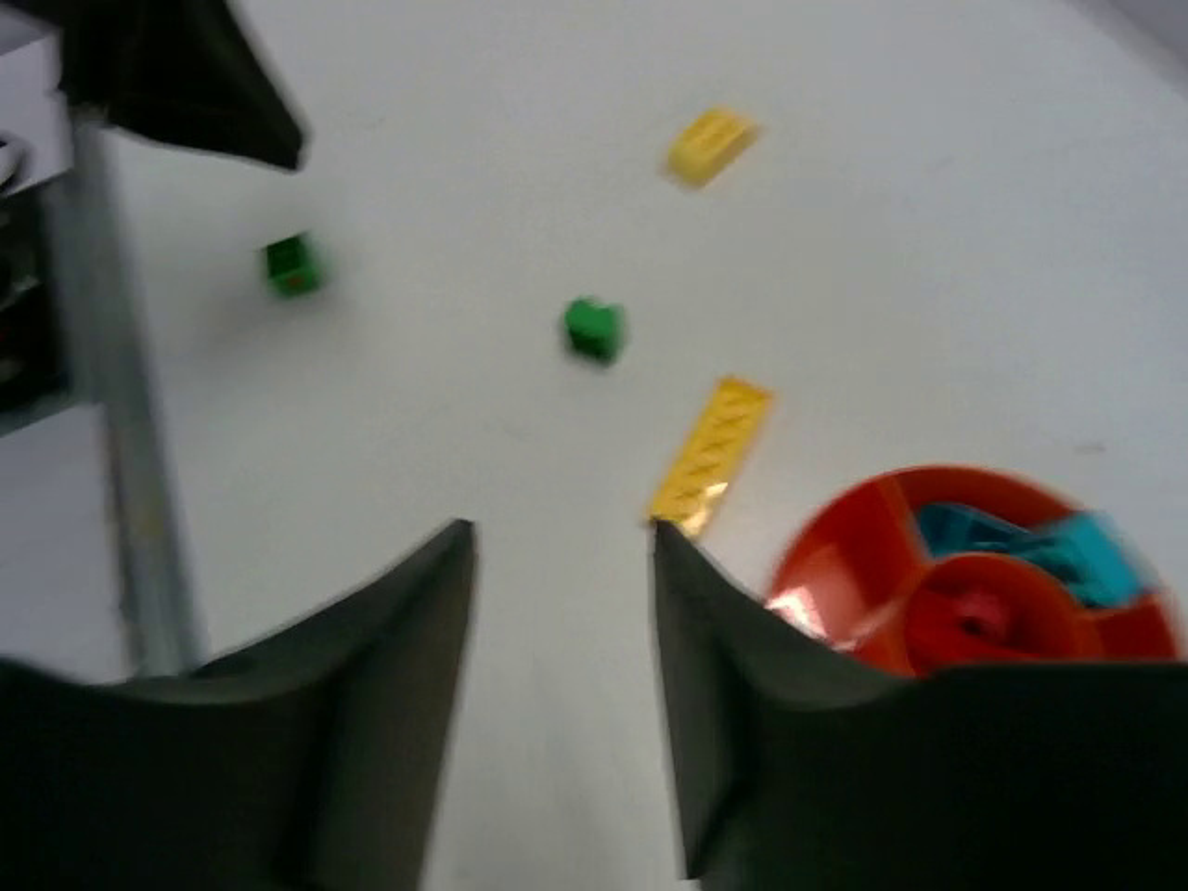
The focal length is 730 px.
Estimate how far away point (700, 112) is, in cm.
51.3
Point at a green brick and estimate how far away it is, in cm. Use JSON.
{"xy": [594, 329], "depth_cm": 41.5}
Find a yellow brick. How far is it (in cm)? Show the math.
Pixel: (713, 147)
Endpoints: (673, 177), (742, 115)
Apparent size = sqrt((742 - 673)^2 + (177 - 115)^2) = 93 px
Physical size ≈ 6.0 cm
Depth = focal length * physical size / apparent size = 730 * 6.0 / 93 = 47.1 cm
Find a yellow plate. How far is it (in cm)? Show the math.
Pixel: (710, 453)
Endpoints: (683, 440), (738, 471)
Apparent size = sqrt((738 - 683)^2 + (471 - 440)^2) = 63 px
Physical size ≈ 3.5 cm
Depth = focal length * physical size / apparent size = 730 * 3.5 / 63 = 40.6 cm
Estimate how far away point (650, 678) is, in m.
0.362
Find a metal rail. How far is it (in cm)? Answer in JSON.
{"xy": [121, 426], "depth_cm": 47.8}
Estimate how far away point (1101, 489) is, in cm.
36.7
